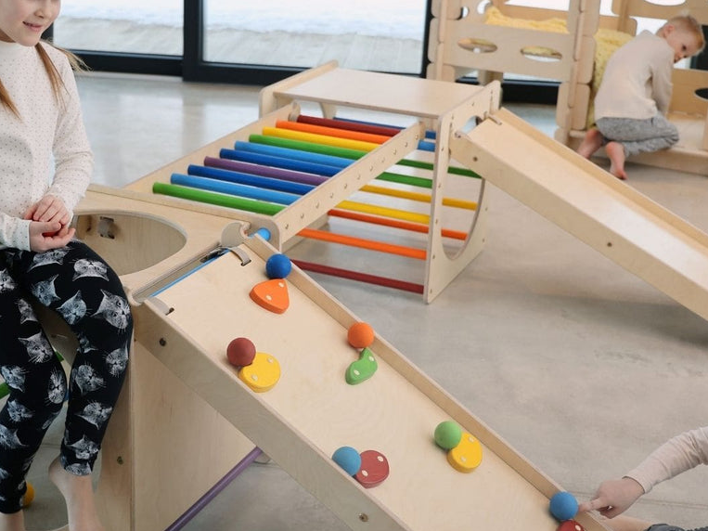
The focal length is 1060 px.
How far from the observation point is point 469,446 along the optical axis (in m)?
1.79

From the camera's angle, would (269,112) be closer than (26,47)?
No

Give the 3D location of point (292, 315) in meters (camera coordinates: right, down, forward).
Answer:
(-0.11, 0.09, 1.87)

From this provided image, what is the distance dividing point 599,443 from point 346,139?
1.04 meters

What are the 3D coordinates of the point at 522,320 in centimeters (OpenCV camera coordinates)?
(44, 14, 280)

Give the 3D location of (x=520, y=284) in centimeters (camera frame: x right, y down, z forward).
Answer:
(47, 5, 303)

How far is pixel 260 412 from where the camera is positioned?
158 centimetres

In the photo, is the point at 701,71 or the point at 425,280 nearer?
the point at 425,280

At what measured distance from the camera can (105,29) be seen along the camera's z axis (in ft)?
17.2

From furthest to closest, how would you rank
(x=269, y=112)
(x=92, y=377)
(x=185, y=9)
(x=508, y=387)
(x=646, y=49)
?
(x=185, y=9) → (x=646, y=49) → (x=269, y=112) → (x=508, y=387) → (x=92, y=377)

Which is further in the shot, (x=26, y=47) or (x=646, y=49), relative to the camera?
(x=646, y=49)

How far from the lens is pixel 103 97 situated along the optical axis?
4.69m

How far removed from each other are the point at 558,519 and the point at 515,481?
0.09 m

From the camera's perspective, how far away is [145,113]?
14.6 ft

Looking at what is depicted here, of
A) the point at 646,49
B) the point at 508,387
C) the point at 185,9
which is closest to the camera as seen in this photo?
the point at 508,387

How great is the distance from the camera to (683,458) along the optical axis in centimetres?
177

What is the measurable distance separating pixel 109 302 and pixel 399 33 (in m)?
3.78

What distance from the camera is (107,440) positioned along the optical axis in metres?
1.64

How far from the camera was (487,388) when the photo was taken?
243cm

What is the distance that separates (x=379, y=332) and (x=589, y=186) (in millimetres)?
739

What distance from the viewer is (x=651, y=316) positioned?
9.47ft

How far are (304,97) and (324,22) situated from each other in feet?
7.76

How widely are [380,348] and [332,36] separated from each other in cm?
351
